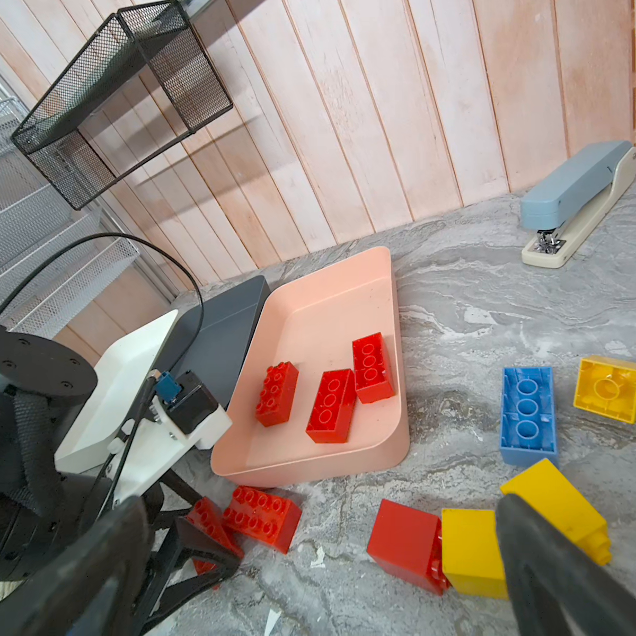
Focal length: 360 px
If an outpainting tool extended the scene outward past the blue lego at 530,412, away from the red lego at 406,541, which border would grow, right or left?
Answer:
Right.
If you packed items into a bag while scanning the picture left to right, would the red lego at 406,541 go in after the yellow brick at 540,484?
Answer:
No.
